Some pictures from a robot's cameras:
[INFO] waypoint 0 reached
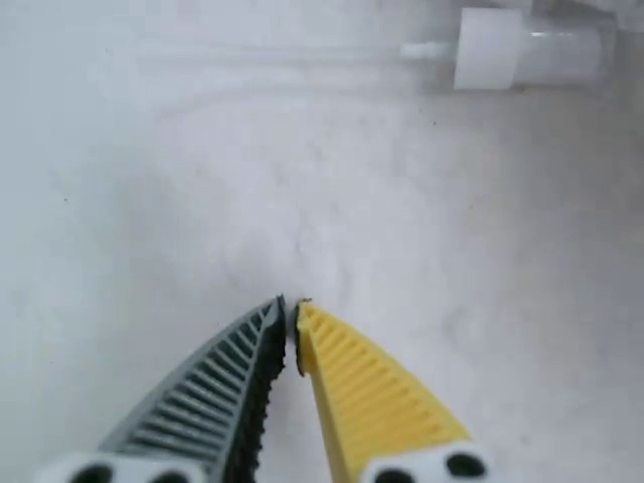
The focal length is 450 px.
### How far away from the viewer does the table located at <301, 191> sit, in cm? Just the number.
17.0

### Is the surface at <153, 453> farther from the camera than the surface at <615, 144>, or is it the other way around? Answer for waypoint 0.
surface at <615, 144>

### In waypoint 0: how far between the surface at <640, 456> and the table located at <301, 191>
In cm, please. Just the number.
13.3

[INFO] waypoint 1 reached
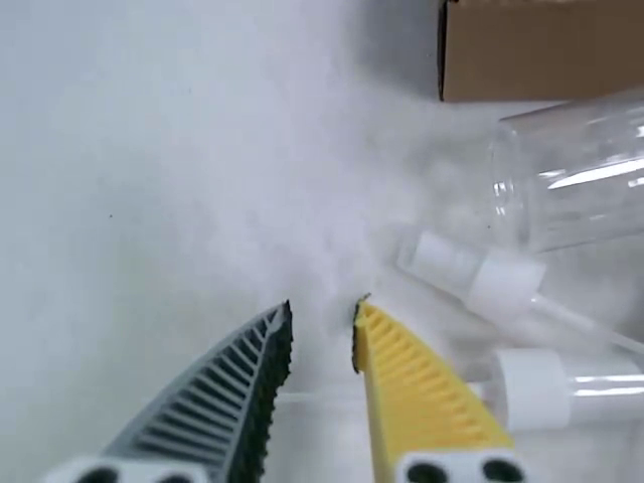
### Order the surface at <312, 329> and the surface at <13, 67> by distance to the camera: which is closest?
surface at <312, 329>

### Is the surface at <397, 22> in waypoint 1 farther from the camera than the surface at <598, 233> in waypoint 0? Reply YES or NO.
YES

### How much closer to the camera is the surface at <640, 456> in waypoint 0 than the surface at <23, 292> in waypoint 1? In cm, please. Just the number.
7.7

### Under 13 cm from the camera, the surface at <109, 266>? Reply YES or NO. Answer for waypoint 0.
NO

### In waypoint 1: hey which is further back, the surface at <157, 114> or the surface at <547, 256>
surface at <157, 114>

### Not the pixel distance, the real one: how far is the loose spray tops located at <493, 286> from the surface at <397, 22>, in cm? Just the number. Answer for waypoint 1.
12.3

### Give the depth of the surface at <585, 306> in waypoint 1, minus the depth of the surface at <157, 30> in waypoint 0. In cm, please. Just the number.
-5.7

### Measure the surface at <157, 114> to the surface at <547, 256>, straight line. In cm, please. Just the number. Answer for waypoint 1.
18.1

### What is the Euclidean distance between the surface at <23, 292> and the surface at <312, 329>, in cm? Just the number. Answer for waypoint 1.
13.6

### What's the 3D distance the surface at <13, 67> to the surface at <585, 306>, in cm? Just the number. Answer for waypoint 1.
30.9

